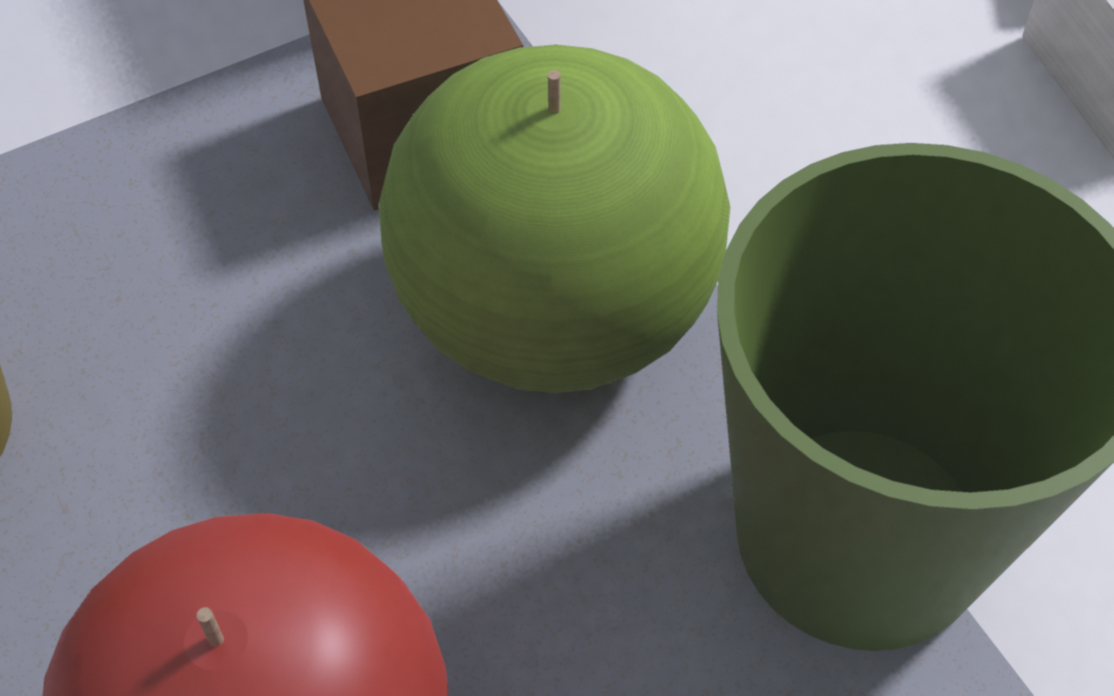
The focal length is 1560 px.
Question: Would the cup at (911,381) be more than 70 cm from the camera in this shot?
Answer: No

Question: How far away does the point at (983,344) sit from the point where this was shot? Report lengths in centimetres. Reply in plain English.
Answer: The camera's distance to the point at (983,344) comes out to 32.2 cm.

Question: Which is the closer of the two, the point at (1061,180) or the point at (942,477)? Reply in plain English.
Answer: In the comparison between the point at (1061,180) and the point at (942,477), the closer to the camera is the point at (942,477).

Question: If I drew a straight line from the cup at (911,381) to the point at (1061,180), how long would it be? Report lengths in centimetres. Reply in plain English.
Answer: The cup at (911,381) and the point at (1061,180) are 9.6 cm apart.

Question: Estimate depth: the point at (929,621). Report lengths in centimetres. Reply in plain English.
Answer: The camera sees the point at (929,621) at a depth of 31.5 cm.

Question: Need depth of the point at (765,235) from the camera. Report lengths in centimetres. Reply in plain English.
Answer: The range from the camera to the point at (765,235) is 29.0 cm.

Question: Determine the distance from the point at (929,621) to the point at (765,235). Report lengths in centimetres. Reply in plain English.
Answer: The Euclidean distance from the point at (929,621) to the point at (765,235) measures 8.8 cm.

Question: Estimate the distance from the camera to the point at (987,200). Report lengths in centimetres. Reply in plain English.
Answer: From the lens, the point at (987,200) is about 29.9 cm away.

